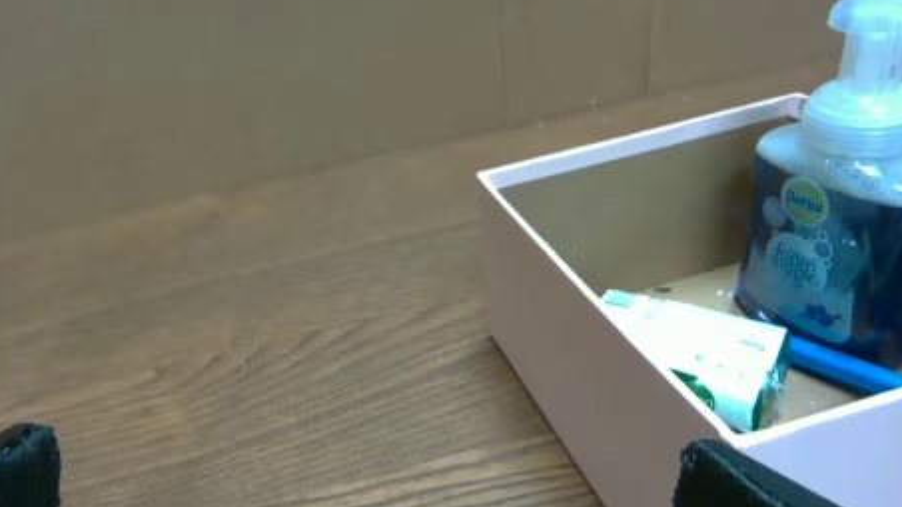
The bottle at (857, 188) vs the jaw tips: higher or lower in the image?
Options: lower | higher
higher
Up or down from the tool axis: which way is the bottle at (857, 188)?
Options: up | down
down
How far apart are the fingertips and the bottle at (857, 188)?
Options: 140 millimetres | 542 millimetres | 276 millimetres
276 millimetres
